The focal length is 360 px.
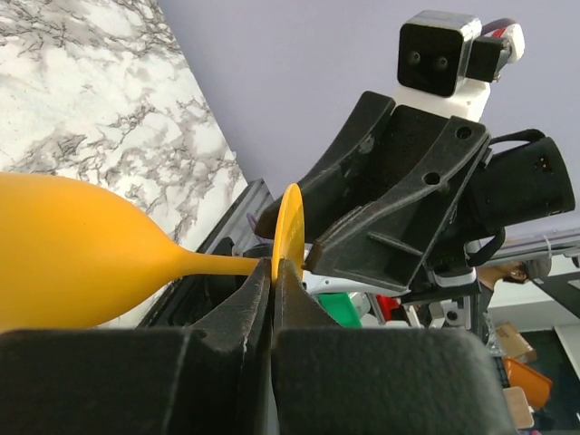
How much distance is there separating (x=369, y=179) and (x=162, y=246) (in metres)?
0.131

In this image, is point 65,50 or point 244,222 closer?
point 65,50

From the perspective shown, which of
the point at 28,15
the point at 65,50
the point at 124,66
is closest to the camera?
the point at 28,15

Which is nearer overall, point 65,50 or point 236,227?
point 65,50

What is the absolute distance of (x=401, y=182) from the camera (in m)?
0.180

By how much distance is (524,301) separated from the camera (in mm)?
2565

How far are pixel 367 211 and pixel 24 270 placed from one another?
0.138 metres

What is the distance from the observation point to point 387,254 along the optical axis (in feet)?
0.653

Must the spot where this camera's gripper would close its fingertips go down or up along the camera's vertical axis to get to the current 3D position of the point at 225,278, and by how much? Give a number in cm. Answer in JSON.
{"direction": "down", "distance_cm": 6.3}

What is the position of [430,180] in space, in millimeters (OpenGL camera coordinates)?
(72, 22, -185)

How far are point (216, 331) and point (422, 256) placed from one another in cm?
14.8

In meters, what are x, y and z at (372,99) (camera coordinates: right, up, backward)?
(0.049, 0.076, -0.219)

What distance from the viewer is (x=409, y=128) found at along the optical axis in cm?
21.6

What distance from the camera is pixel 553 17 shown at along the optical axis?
0.518m

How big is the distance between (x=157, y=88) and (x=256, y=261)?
0.481 m

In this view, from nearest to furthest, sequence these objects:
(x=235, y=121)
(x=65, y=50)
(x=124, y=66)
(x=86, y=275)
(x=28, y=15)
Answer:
(x=86, y=275) < (x=28, y=15) < (x=65, y=50) < (x=124, y=66) < (x=235, y=121)

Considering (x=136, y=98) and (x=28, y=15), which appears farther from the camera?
(x=136, y=98)

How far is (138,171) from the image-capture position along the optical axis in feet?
1.536

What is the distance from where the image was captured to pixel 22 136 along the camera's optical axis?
340mm

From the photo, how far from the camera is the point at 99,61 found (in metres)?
0.448

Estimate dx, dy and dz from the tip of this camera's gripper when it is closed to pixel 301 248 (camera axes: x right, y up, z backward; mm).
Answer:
(11, 5, -29)

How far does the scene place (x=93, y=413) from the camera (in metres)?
0.029

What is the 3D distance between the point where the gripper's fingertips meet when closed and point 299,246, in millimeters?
28

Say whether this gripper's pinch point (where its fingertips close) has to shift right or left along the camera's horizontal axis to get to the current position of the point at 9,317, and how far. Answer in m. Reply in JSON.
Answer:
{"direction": "left", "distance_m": 0.089}

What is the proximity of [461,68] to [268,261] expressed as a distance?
164mm

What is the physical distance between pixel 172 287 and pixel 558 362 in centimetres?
309.6

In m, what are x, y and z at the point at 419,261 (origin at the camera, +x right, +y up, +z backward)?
(0.070, -0.022, -0.196)
